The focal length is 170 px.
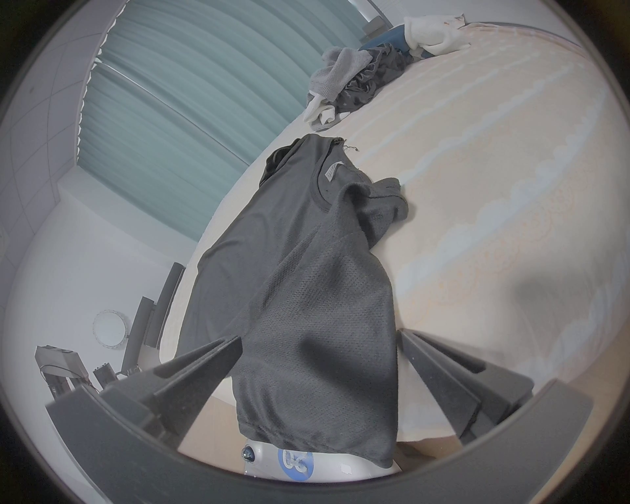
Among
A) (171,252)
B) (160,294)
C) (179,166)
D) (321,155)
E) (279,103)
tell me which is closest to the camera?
(321,155)

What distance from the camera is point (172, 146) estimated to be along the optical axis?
1269 mm

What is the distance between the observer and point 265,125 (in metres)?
1.28

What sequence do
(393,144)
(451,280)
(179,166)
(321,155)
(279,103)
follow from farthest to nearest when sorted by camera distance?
(179,166) > (279,103) > (321,155) > (393,144) > (451,280)

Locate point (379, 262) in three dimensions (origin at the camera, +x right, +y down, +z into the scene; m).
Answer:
(0.042, 0.007, 0.106)

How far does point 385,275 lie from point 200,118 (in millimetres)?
1963

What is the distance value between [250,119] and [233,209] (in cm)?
119.0

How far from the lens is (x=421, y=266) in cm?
8.8

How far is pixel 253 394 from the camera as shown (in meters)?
0.12

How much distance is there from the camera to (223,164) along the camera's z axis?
1.52m

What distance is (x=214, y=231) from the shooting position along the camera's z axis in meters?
0.77

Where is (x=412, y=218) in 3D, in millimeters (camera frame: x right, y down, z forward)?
(67, -23, 106)

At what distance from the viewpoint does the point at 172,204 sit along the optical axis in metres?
1.80

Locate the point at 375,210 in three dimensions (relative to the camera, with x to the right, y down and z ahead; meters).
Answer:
(0.042, -0.029, 0.113)

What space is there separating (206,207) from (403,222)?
94.43 inches

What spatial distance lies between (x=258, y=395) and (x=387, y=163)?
247 mm

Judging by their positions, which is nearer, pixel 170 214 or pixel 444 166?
pixel 444 166

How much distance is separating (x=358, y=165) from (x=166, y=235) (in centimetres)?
286.9

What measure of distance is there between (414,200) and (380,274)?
0.06 meters

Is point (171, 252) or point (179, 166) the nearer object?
point (179, 166)

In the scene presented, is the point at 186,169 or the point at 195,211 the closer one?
the point at 186,169

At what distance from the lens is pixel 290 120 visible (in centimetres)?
126.0

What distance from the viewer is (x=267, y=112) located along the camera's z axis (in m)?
1.19
